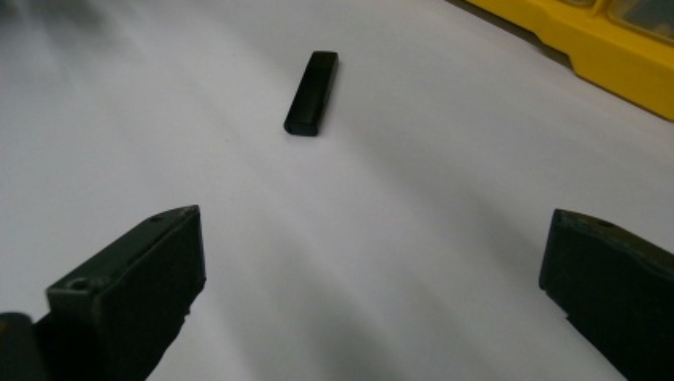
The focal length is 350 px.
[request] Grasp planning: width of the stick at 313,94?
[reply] About 1.9 cm.
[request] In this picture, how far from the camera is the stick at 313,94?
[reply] About 18.8 cm.
